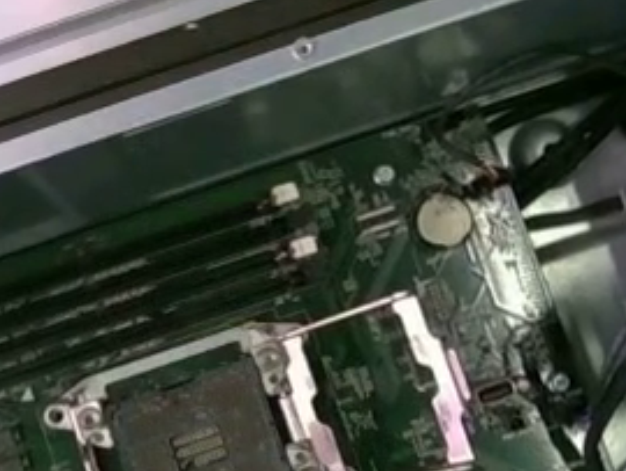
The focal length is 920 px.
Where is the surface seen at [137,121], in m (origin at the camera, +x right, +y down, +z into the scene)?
(-0.039, -0.025, 0.201)

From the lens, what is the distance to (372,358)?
1.139ft

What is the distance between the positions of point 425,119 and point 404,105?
0.021 meters

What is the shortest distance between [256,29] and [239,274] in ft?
0.500

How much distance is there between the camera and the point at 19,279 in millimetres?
335

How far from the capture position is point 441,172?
35.9 centimetres

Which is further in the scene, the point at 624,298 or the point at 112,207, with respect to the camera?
the point at 624,298

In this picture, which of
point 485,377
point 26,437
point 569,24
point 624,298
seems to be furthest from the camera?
point 624,298

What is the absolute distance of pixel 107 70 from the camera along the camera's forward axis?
0.657 ft

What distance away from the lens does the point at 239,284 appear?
34.3cm

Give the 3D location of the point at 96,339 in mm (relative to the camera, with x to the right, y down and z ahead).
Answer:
(-81, 39, 336)

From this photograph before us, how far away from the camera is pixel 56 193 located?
0.283 meters

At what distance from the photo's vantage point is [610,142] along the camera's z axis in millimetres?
385

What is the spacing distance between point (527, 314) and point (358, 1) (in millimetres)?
183

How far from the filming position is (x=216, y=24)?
0.204 meters

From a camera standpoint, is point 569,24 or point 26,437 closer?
point 569,24

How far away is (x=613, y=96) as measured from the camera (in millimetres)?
377

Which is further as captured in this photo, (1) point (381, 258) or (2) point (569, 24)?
(1) point (381, 258)

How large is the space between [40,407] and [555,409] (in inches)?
7.54

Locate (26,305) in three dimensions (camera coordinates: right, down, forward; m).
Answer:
(-0.107, 0.026, 0.334)

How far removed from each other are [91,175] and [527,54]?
0.154 m

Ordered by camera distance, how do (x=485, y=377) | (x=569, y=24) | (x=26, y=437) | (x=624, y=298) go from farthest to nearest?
(x=624, y=298) → (x=485, y=377) → (x=26, y=437) → (x=569, y=24)

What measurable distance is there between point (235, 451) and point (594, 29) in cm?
18.9
